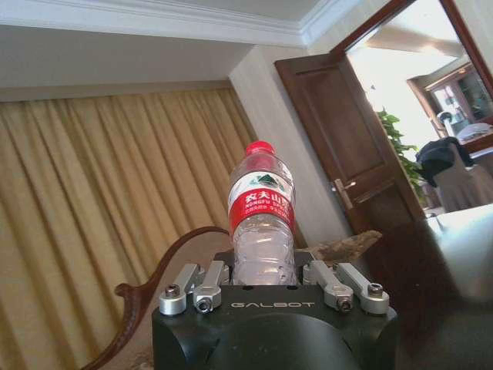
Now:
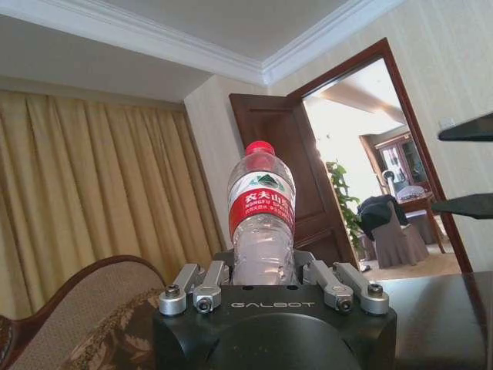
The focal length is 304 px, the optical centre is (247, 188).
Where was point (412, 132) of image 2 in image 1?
[475, 65]
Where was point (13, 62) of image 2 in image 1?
[84, 71]
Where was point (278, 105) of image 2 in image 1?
[323, 64]
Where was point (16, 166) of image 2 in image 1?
[100, 162]
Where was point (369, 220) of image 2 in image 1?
[430, 167]
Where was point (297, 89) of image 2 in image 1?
[340, 43]
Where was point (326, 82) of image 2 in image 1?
[369, 30]
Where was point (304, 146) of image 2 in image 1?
[354, 100]
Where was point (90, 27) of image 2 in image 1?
[142, 24]
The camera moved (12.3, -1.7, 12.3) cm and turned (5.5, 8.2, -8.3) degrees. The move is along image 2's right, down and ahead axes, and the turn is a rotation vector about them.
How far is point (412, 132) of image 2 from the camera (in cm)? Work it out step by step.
Match in image 1: (475, 65)
Lens distortion: small
Without the rotation = (475, 65) rotated by (-5.5, -8.2, 8.3) degrees = (420, 134)
Parallax in x = 420 − 412 = 8 px, too small to triangulate
Depth by eye ≈ 215.6 cm
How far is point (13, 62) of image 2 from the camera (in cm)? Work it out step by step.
Match in image 1: (84, 71)
Lens distortion: small
Without the rotation = (84, 71) rotated by (-5.5, -8.2, 8.3) degrees = (49, 68)
Parallax in x = 49 − 13 = 36 px
Pixels from centre = 49 − 247 = -198 px
Depth = (focal length × move right − pixels from centre × move ahead) ÷ parallax = (304 × 12.3 − (-198) × 12.3) ÷ 36 = (3739.2 − (-2435.4)) ÷ 36 = 6174.6 ÷ 36 = 171.5 cm
